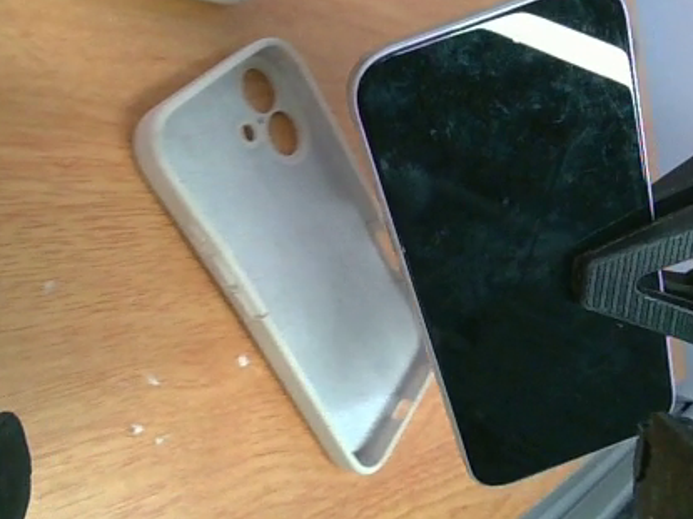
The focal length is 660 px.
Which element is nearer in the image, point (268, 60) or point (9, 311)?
point (9, 311)

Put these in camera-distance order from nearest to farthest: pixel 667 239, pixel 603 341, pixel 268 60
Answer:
pixel 667 239 < pixel 603 341 < pixel 268 60

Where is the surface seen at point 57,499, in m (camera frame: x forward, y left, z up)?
(0.162, 0.071, -0.059)

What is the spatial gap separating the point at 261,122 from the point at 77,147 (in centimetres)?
7.0

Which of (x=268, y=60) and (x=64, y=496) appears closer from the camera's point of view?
(x=64, y=496)

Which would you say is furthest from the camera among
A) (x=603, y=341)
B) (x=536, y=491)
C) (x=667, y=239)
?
(x=536, y=491)

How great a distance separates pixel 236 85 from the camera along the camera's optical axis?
0.713ft

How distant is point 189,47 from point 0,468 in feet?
0.50

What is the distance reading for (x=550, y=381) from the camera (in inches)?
7.72

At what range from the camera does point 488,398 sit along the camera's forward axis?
19.5cm

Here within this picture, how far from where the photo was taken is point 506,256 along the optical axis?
6.99 inches

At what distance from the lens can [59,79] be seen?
0.556 feet

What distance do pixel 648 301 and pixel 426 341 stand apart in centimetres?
6.2

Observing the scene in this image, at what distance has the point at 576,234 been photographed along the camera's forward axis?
178 millimetres

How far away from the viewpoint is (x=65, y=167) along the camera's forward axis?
0.17m

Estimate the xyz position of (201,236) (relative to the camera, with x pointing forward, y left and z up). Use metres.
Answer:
(0.194, 0.043, 0.007)

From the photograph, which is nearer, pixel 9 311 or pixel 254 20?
pixel 9 311

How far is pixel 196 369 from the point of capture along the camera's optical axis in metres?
0.20

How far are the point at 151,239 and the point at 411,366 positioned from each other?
0.13 metres

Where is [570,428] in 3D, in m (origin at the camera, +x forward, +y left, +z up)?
(0.204, -0.068, -0.051)

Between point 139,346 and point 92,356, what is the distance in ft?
0.05

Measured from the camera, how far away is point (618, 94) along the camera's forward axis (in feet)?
0.54
